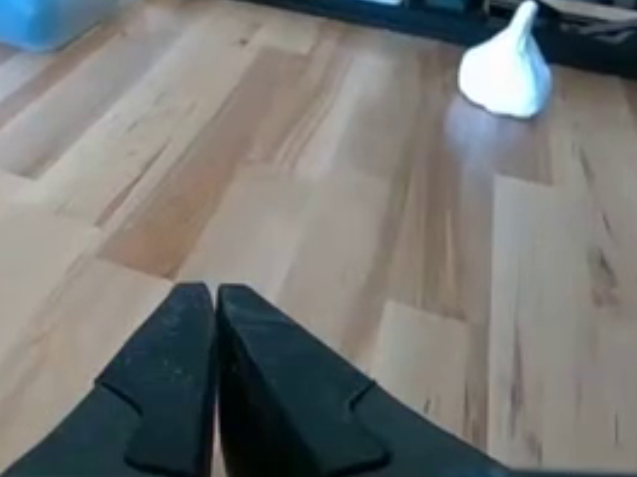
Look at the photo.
| distance between the surface at (240, 173) and the surface at (197, 37) | 19 cm |
| camera depth of the surface at (381, 148) | 47 cm |
| measured depth of the surface at (197, 37) | 57 cm |
| proximity winner the surface at (473, 393) vs the surface at (61, 170) | The surface at (473, 393) |
| deeper object, the surface at (589, 182) vs the surface at (240, 173) | The surface at (589, 182) |
